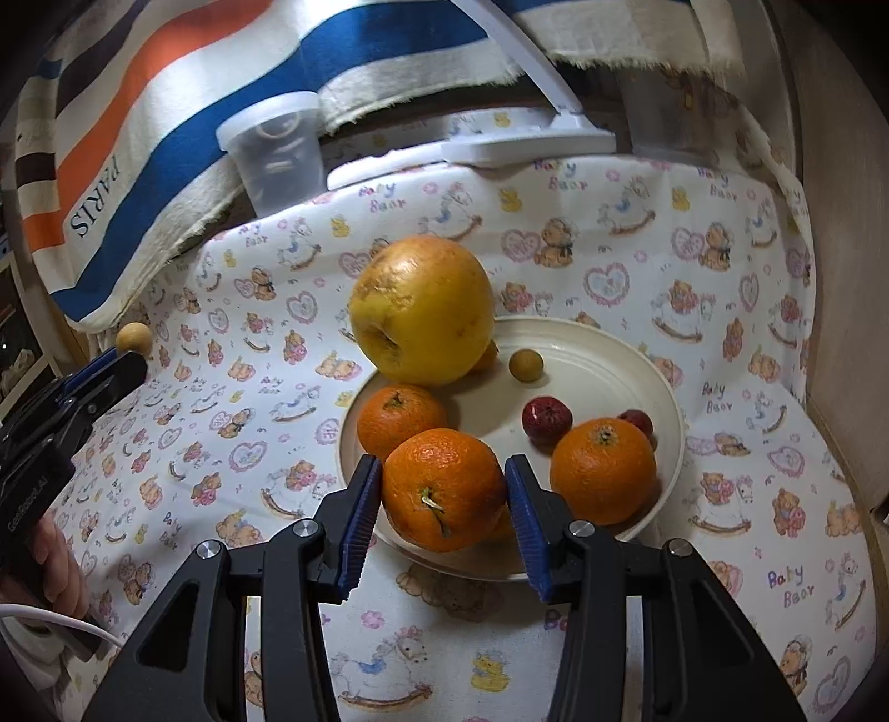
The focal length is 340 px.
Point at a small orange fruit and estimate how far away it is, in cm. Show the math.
Location: (396, 412)
Edge pixels: (358, 438), (434, 396)
Span in the image = sqrt((434 - 358)^2 + (438 - 396)^2) = 87 px
Physical span: about 4.8 cm
Depth = focal length * physical span / span in the image = 340 * 4.8 / 87 = 18.8 cm
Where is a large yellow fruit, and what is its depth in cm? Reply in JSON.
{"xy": [421, 306], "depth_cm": 16.7}
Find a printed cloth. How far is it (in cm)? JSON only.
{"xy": [693, 264], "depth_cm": 19.4}
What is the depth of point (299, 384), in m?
0.289
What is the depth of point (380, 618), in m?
0.124
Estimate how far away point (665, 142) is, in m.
0.179
